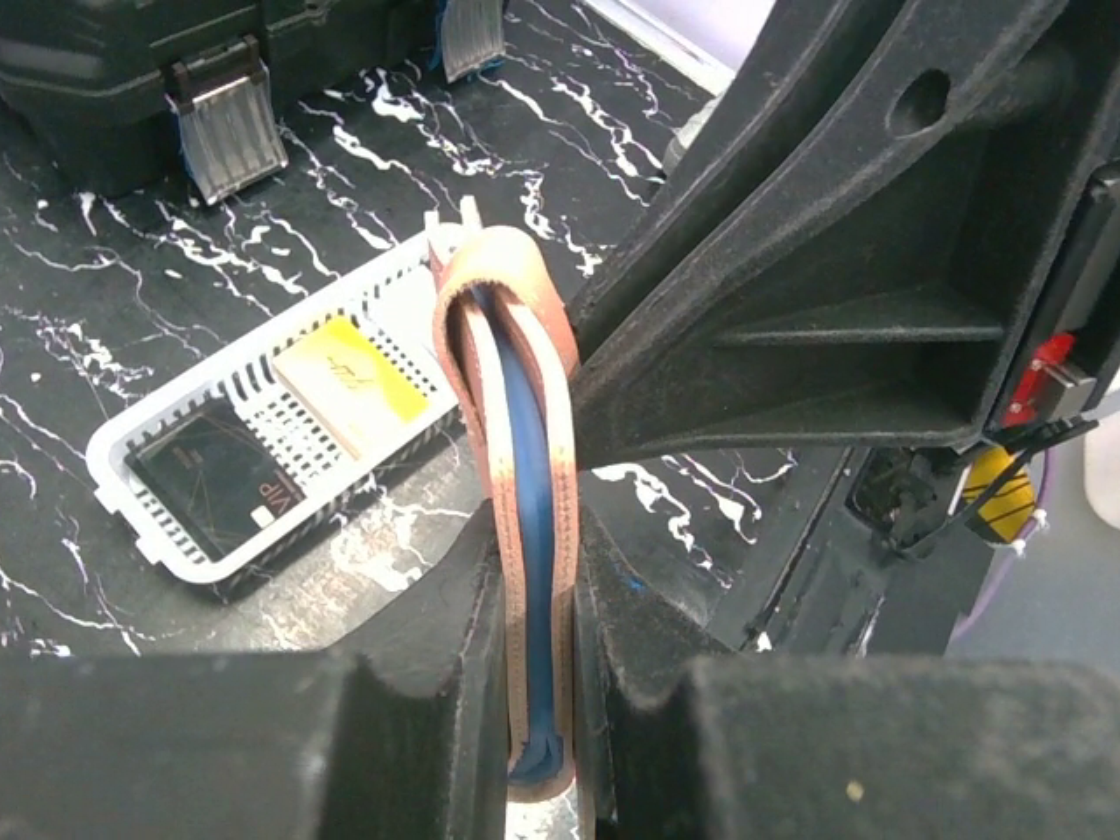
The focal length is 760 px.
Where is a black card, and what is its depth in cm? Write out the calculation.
Pixel: (207, 468)
Opposite edges: (172, 513), (260, 441)
Span in pixels = √((260 − 172)² + (513 − 441)²) = 114 px
True span ≈ 6.0 cm
Distance from the camera = focal length × true span / span in pixels = 760 × 6.0 / 114 = 40.0 cm
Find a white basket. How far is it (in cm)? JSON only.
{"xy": [382, 293], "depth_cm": 49.8}
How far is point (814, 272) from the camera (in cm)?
12.6
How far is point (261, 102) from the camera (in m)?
0.49
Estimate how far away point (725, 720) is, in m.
0.03
